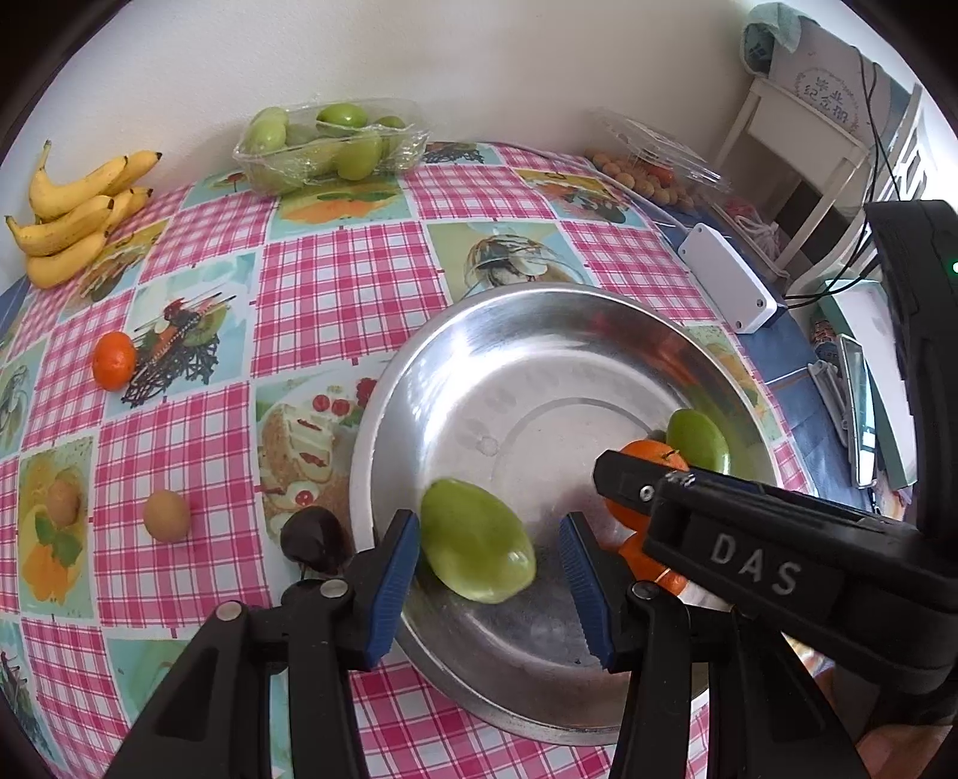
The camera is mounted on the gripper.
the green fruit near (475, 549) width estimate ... 2.0 in
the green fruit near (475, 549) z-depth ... 4.7 in
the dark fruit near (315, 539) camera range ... 5.1 in
